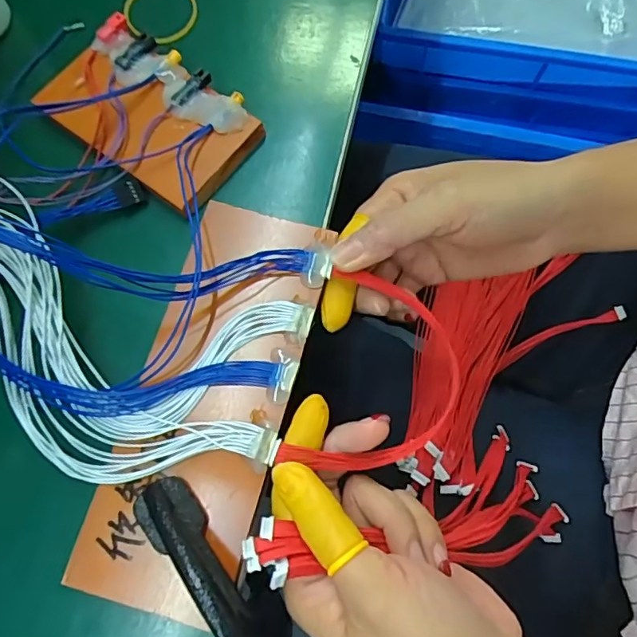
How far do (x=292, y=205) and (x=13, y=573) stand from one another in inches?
12.06

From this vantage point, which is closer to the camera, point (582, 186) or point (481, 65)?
point (582, 186)

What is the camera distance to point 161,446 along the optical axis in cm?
24.7

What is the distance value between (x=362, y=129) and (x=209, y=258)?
454 mm

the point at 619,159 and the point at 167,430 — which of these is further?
the point at 619,159

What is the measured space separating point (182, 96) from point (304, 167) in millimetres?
81

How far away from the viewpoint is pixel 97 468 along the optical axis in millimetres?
247

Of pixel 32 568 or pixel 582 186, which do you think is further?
pixel 32 568

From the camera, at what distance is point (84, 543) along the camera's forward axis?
0.780 ft

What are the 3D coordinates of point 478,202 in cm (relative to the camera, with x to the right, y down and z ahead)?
(7.8, -5.7, 25.4)

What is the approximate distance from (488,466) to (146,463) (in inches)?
8.58

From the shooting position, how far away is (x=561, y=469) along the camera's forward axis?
357mm

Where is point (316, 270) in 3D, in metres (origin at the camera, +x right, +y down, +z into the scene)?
(-0.001, -0.025, 0.272)

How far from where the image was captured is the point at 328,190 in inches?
11.79

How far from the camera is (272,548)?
222 millimetres

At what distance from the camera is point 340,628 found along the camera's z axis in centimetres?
20.8

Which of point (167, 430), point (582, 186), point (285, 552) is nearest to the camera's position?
point (285, 552)

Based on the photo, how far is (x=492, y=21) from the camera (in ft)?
2.207

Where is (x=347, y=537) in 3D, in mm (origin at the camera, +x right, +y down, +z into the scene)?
(12, 90, 215)

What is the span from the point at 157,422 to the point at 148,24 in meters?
0.261

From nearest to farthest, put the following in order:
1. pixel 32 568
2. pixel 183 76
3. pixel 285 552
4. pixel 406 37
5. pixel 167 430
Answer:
pixel 285 552 → pixel 167 430 → pixel 183 76 → pixel 32 568 → pixel 406 37

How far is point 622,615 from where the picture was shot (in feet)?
1.055

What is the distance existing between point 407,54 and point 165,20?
1.305 ft
